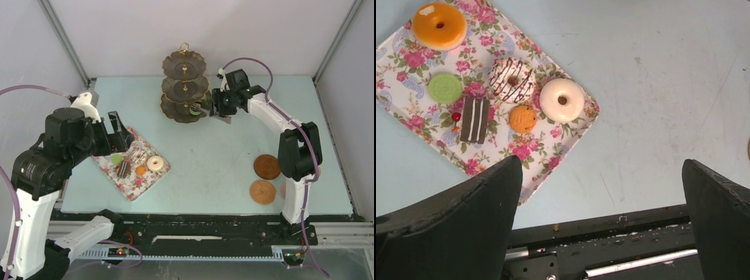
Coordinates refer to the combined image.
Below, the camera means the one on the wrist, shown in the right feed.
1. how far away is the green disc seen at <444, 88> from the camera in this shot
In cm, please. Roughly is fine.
Approximately 44 cm.
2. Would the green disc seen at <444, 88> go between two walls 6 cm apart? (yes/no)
Yes.
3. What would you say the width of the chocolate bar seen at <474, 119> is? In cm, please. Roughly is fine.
Approximately 3 cm.
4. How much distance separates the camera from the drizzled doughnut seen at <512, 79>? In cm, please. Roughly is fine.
Approximately 45 cm.
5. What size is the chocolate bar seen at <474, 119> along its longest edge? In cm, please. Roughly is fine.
Approximately 6 cm.
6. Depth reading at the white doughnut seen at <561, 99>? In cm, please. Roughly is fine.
Approximately 48 cm.
